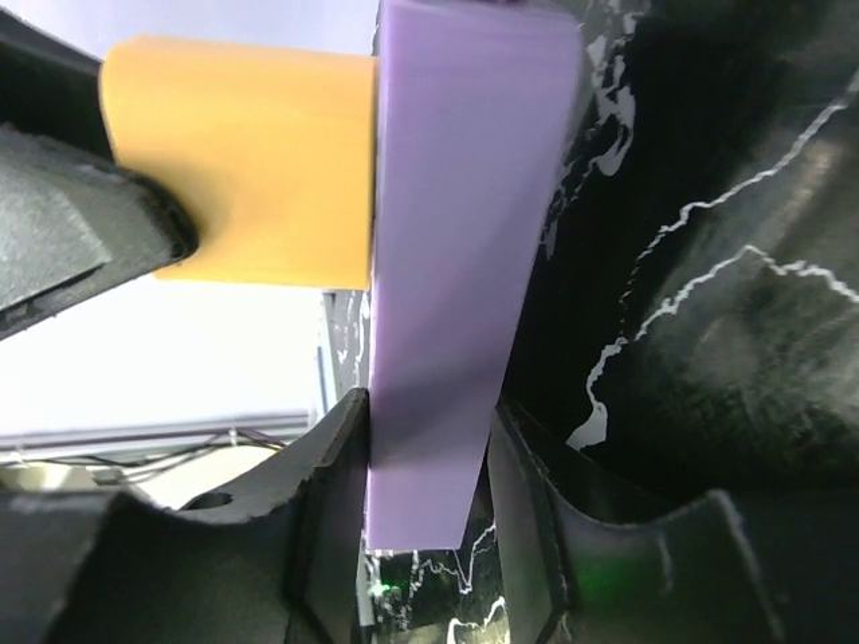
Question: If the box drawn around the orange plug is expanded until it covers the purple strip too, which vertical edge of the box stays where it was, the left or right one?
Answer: Left.

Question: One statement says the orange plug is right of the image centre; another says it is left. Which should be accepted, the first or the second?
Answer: The second.

